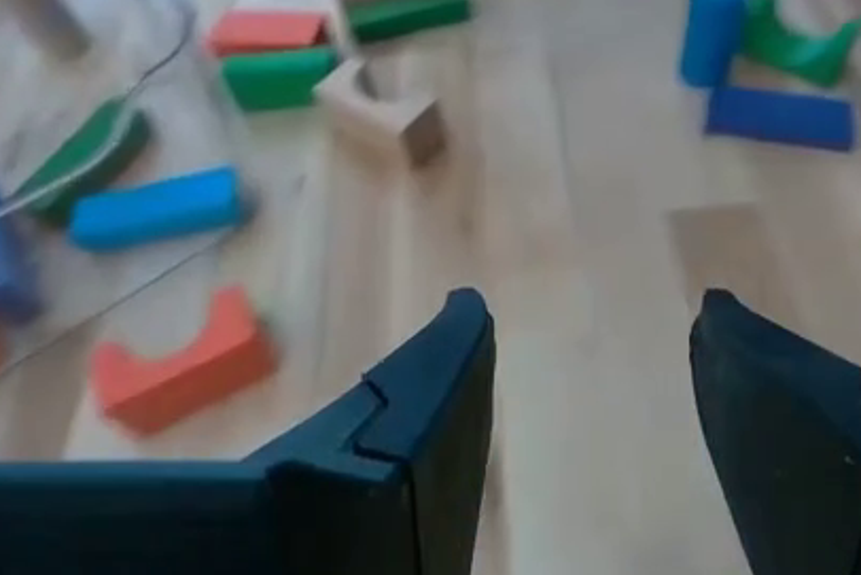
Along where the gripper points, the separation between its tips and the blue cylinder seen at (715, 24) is 26.5 centimetres.
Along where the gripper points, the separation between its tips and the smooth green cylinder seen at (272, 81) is 27.7 centimetres.
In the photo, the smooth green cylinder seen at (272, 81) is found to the left of the gripper.
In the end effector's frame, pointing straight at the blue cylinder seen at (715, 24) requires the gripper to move up.
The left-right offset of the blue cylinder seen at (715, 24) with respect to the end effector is 8.6 centimetres to the right.
